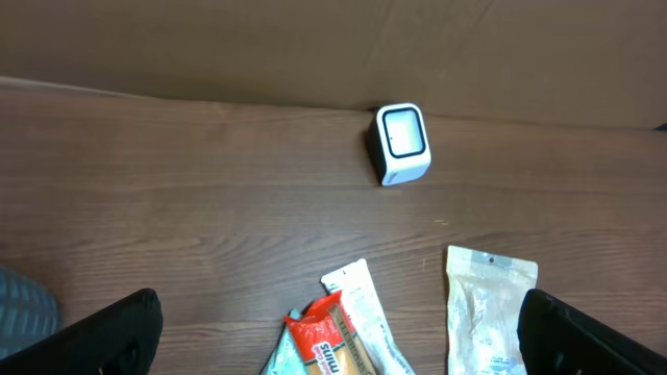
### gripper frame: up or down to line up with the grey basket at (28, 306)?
In the tool frame, the vertical direction toward the grey basket at (28, 306) is down.

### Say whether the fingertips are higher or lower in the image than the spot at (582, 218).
In the image, the fingertips appear lower than the spot at (582, 218).

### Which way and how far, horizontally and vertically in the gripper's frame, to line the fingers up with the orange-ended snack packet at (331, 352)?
Go 0.005 m to the left and 0.319 m down.

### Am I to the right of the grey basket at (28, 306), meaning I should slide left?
Yes

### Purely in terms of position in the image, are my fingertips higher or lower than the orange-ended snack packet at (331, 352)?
The fingertips are higher in the image.

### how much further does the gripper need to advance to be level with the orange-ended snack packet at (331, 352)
The orange-ended snack packet at (331, 352): 0.234 m.

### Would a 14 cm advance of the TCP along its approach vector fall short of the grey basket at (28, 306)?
Yes

